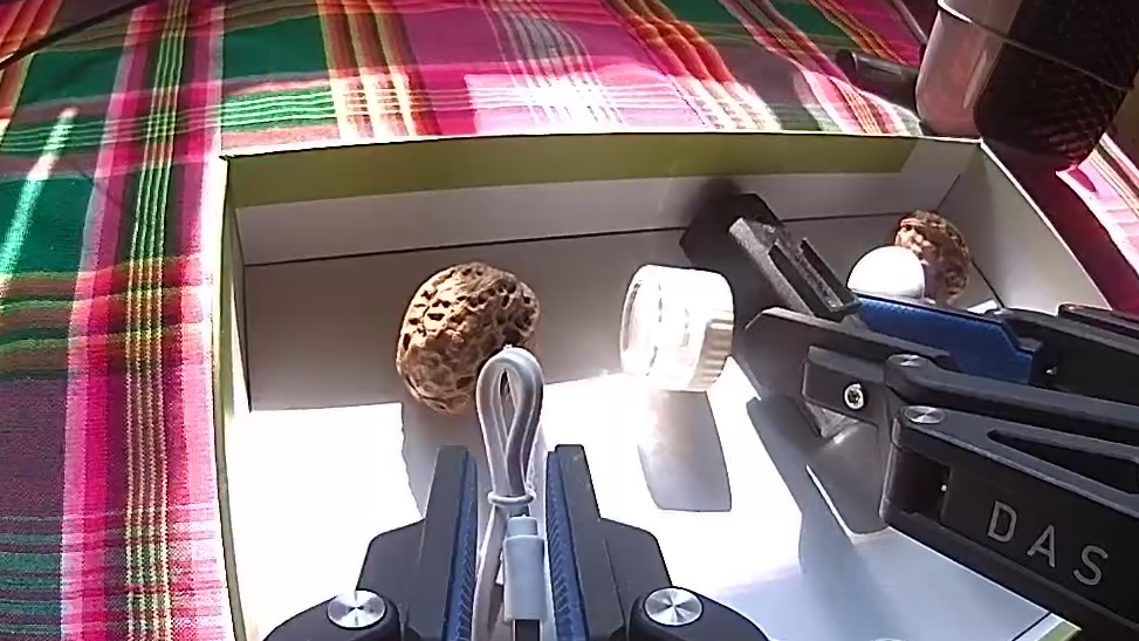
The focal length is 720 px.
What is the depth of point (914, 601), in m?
0.136
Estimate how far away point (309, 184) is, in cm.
15.6
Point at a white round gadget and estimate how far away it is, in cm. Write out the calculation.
Location: (680, 314)
Endpoints: (668, 389), (685, 269)
Size in pixels = sqrt((685 - 668)^2 + (389 - 269)^2) = 121 px
Actual size ≈ 2.6 cm
Distance = focal length * actual size / size in pixels = 720 * 2.6 / 121 = 15.5 cm
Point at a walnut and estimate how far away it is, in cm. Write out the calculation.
Location: (465, 314)
Endpoints: (406, 386), (512, 274)
Size in pixels = sqrt((512 - 406)^2 + (386 - 274)^2) = 154 px
Actual size ≈ 3.0 cm
Distance = focal length * actual size / size in pixels = 720 * 3.0 / 154 = 14.0 cm
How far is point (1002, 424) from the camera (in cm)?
8.7
